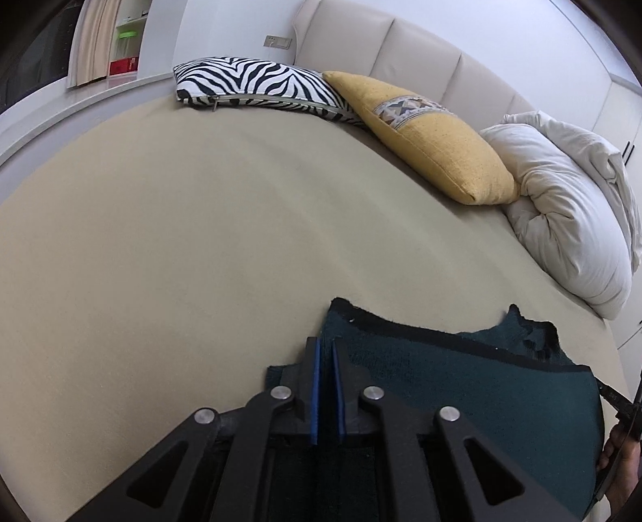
(1) For this image, determine the depth of point (507, 178). I need it in cm.
Solution: 38.1
(2) Could you work out the distance between point (507, 178) and the beige bed sheet at (179, 250)? I need it in cm.
Solution: 55.3
(3) From where the camera is, is the zebra-print pillow at (256, 85) the more distant one compared to the dark green knitted garment at (463, 388)?
Solution: yep
(4) what's the real distance the zebra-print pillow at (256, 85) to point (174, 192)
I need it in cm.
Solution: 29.6
(5) How far back from point (180, 225) is point (407, 127) along the optical axis? I need it in cm.
Solution: 19.0
(6) Can you tell how far the yellow cushion at (435, 140) is from the camera? I need it in cm.
Solution: 30.2
